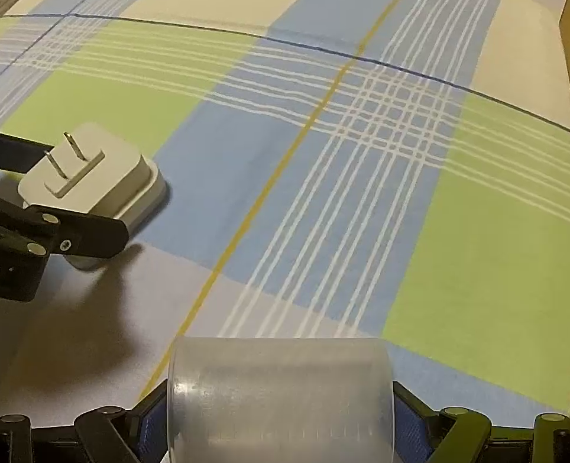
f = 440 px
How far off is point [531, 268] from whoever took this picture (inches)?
7.2 in.
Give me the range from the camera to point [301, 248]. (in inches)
7.8 in.
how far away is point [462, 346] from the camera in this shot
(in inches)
6.6 in.
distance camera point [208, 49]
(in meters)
0.289 m.
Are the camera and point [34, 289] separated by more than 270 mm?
No.
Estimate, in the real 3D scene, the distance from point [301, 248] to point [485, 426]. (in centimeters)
12.5 cm.
